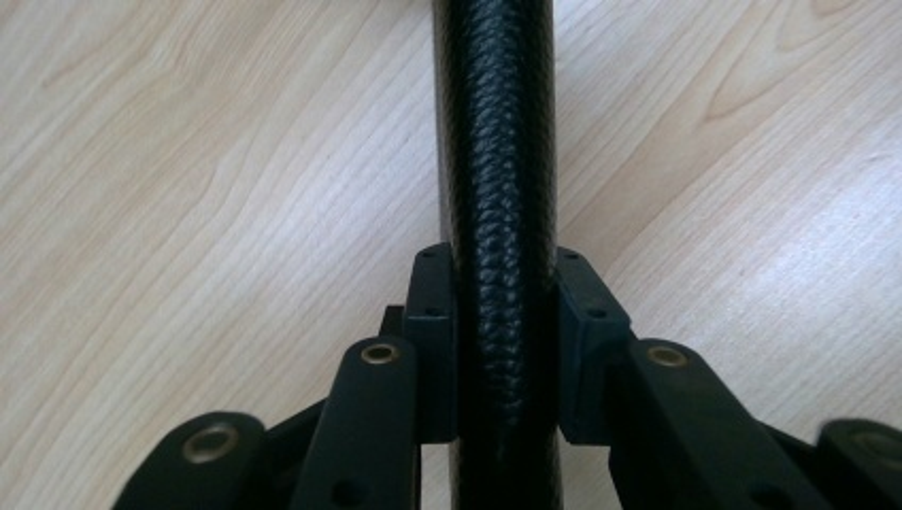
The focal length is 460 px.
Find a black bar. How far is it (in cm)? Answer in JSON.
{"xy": [498, 128], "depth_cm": 8.6}
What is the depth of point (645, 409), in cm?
6.3
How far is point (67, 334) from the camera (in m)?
0.20
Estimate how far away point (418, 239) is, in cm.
17.3
